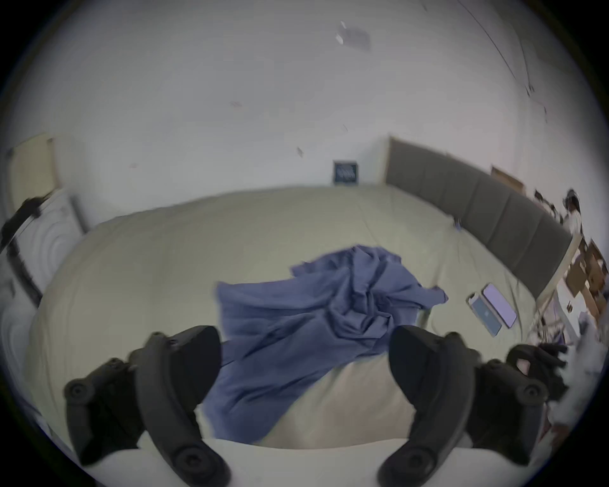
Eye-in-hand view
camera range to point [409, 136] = 106.9 centimetres
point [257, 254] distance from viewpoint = 50.1 centimetres
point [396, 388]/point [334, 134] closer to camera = Point [396, 388]
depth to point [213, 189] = 92.0 centimetres
